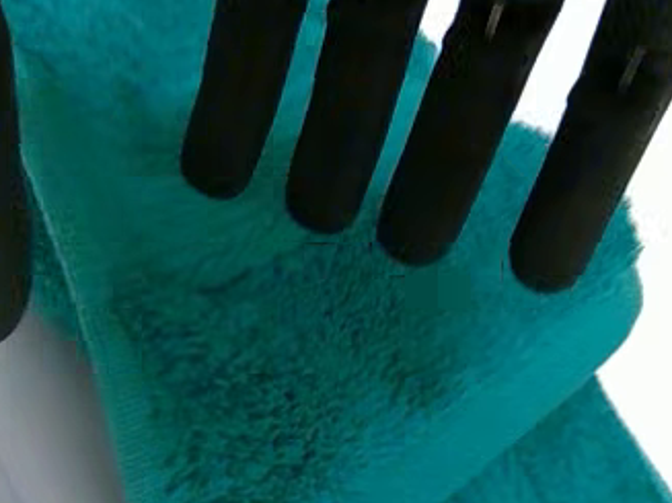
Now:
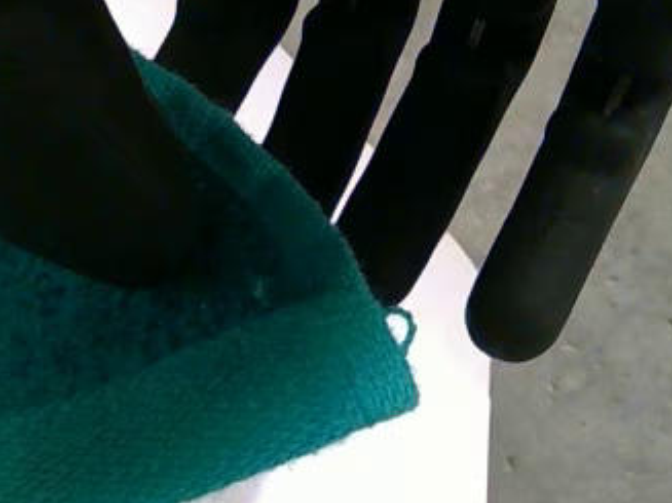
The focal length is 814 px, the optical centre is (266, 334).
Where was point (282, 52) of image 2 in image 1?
out of view
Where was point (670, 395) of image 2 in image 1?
out of view
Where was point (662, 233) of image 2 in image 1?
out of view
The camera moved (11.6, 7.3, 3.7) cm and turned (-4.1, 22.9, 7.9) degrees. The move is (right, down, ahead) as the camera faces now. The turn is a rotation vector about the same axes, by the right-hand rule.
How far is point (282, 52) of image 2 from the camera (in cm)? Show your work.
In image 1: out of view, so can't triangulate
Depth ≈ 56.1 cm
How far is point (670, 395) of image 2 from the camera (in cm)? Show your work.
In image 1: out of view, so can't triangulate
Depth ≈ 61.3 cm
